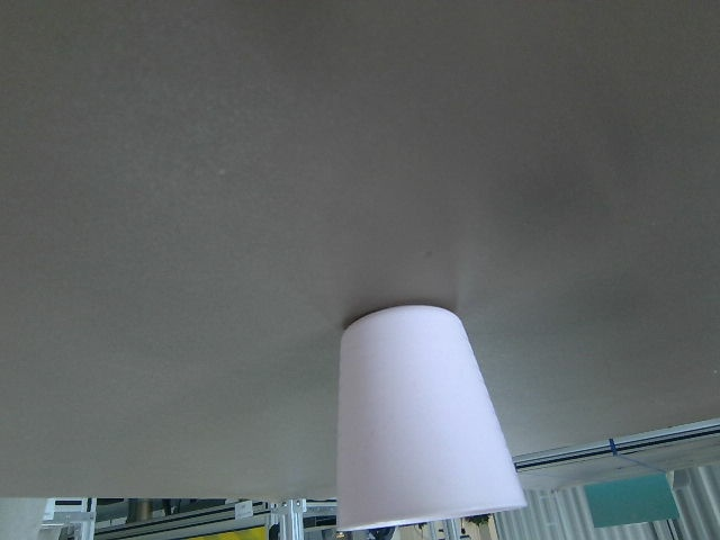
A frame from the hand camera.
How far away from the viewer does the surface at (224, 87) sit? Roughly is fine.
It's 11 cm away.

What's the depth of the surface at (371, 125) in this frame? Roughly is fine.
13 cm or so.

What's the distance from my viewpoint to the surface at (348, 281)? Roughly is fine.
20 cm.

What depth would a depth sensor at the camera report for the surface at (639, 304)? Roughly is fine.
Depth: 26 cm.

For this photo, is the surface at (257, 203) or the surface at (19, 356) closer to the camera?
The surface at (257, 203) is closer to the camera.

What depth does the camera see the surface at (183, 360) at? Roughly is fine.
I'd say 26 cm.

